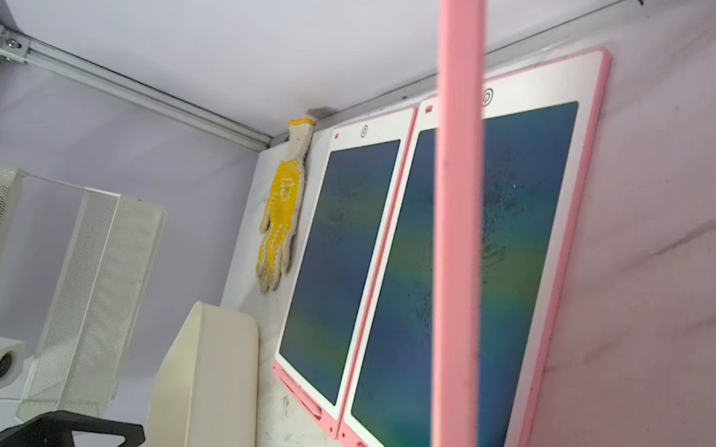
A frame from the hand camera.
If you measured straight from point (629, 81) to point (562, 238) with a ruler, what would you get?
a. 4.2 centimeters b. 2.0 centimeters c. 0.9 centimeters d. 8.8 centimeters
d.
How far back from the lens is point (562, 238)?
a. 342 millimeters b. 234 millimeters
b.
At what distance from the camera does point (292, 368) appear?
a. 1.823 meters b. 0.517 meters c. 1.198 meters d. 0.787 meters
b.
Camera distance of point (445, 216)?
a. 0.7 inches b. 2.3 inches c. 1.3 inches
b.
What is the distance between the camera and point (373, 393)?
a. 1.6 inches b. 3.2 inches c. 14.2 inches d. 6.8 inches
c.
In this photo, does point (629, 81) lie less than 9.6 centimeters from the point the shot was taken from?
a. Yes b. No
b.
